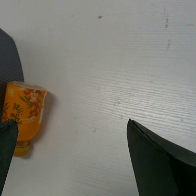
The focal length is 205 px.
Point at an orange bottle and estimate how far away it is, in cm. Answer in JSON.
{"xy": [23, 111], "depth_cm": 30.6}
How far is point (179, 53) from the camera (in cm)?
29.3
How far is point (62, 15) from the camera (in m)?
0.39
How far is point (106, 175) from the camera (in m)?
0.30
